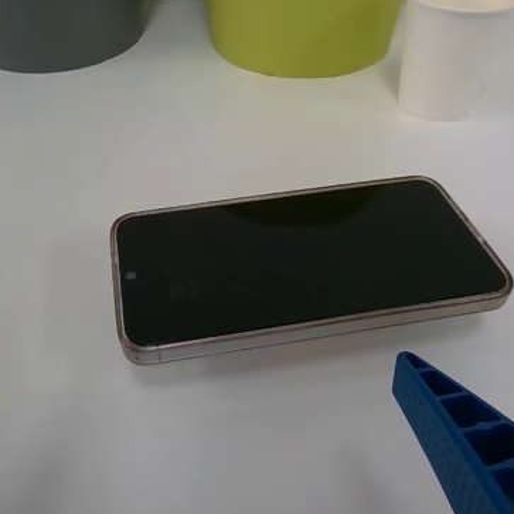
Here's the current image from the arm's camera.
If y coordinates were measured upward from the bottom edge of the photo, which of the smartphone or the white paper cup would have the smaller y?
the smartphone
Rotating the picture 90 degrees counterclockwise, which would sit farther left, the smartphone or the white paper cup?
the white paper cup
Moving sideways at a steady speed, the smartphone would exit the picture quickest by heading which way, right or left?
right
If the gripper is at the image centre, which way, right or left, must it move in the image to reach the white paper cup?
right
